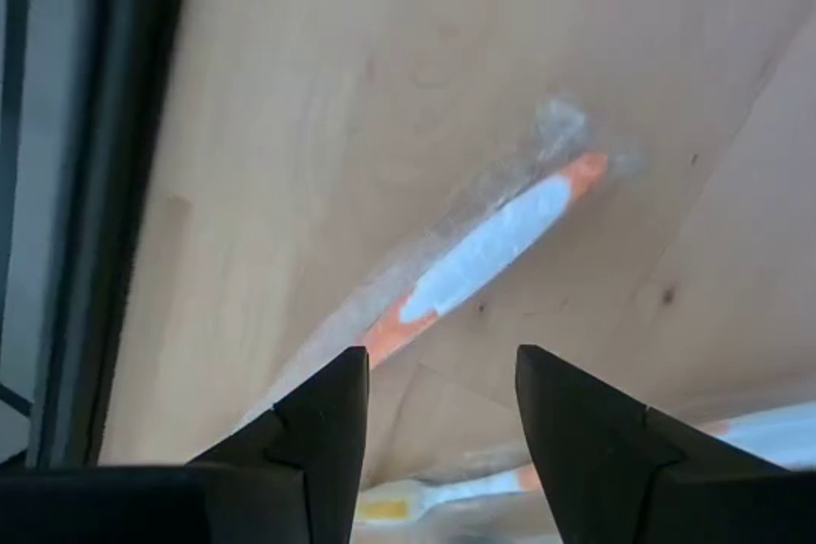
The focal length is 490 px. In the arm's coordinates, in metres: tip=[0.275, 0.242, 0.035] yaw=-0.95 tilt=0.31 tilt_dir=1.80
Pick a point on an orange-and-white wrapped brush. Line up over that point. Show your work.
Orange-and-white wrapped brush: at (488, 259)
Where the gripper would land: (465, 311)
Offset right in the picture ≈ 0.007 m
Offset up in the picture ≈ 0.016 m
Picture right, in the arm's axes = (cos(yaw), sin(yaw)) = (cos(-0.95), sin(-0.95)) = (0.582, -0.813)
Picture up, in the arm's axes = (-sin(yaw), cos(yaw)) = (0.813, 0.582)
Move = offset right · picture right + offset up · picture up = 0.007 · (0.582, -0.813) + 0.016 · (0.813, 0.582) = (0.017, 0.004) m
New position = tip + move = (0.275, 0.242) + (0.017, 0.004) = (0.292, 0.246) m
Distance to move = √(0.017² + 0.004²) = 0.017 m
Lined up already (within 0.02 m)? 0.017 < 0.02, so yes
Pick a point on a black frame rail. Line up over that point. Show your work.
Black frame rail: at (95, 227)
Where the gripper would land: (465, 311)
Offset right in the picture ≈ -0.121 m
Offset up in the picture ≈ 0.023 m
Picture right, in the arm's axes = (cos(yaw), sin(yaw)) = (cos(-0.95), sin(-0.95)) = (0.582, -0.813)
Picture up, in the arm's axes = (-sin(yaw), cos(yaw)) = (0.813, 0.582)
Move = offset right · picture right + offset up · picture up = -0.121 · (0.582, -0.813) + 0.023 · (0.813, 0.582) = (-0.052, 0.112) m
New position = tip + move = (0.275, 0.242) + (-0.052, 0.112) = (0.223, 0.354) m
Distance to move = √((-0.052)² + 0.112²) = 0.123 m
Lined up already (within 0.02 m)? 0.123 ≥ 0.02, so no
